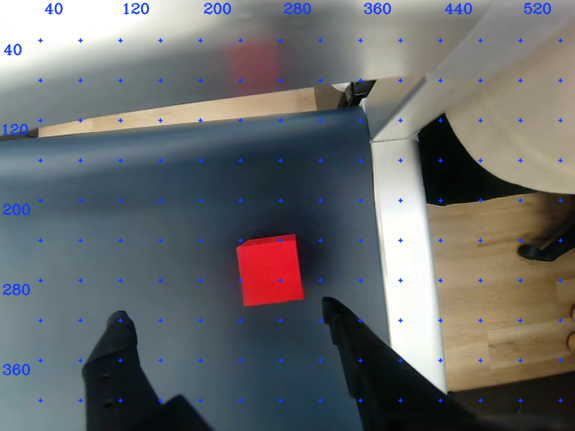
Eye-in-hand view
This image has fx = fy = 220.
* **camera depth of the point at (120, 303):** 16.3cm.
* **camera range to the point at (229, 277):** 16.3cm.
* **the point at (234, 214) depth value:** 16.3cm.
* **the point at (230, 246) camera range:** 16.3cm.
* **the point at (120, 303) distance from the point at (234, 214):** 10.7cm.
